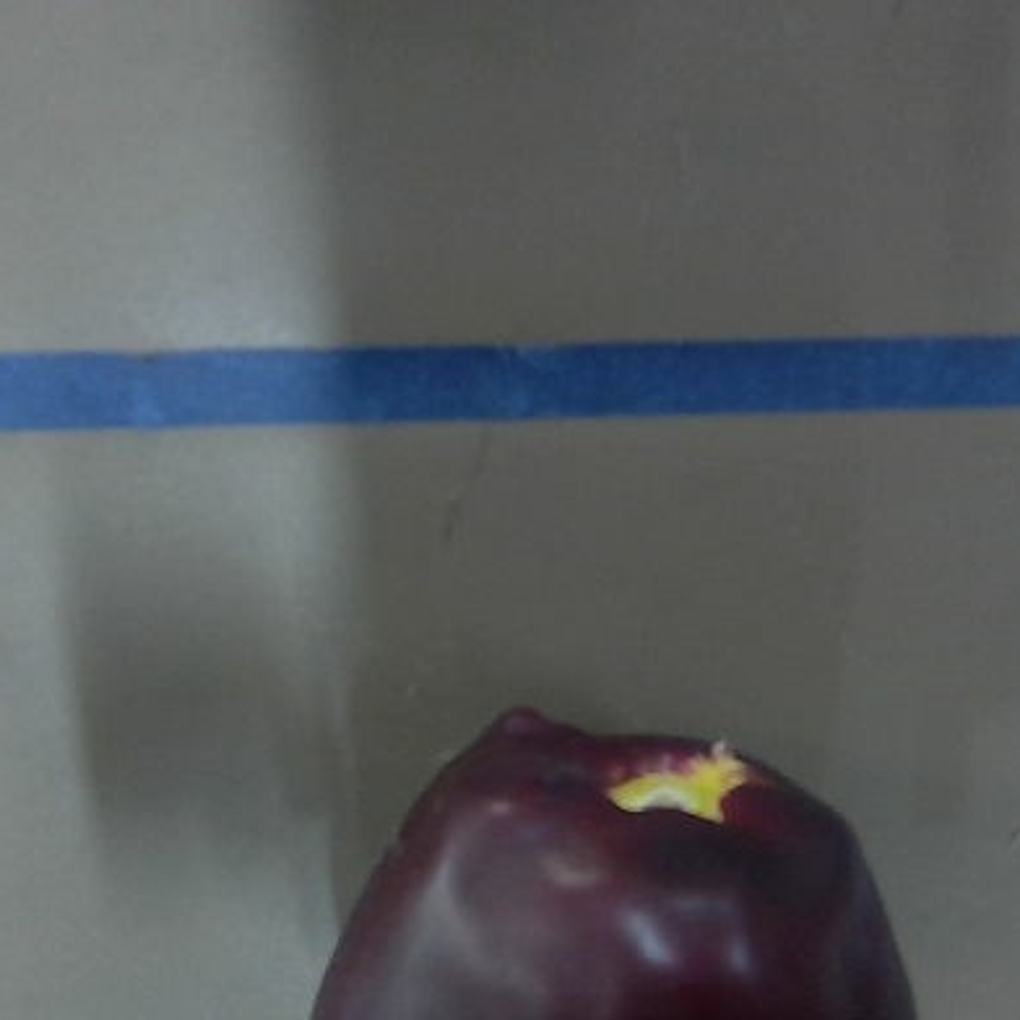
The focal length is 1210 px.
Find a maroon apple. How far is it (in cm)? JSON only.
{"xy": [610, 961], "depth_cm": 14.2}
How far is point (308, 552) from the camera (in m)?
0.161
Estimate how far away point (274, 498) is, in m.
0.158
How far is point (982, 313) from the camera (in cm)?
16.2
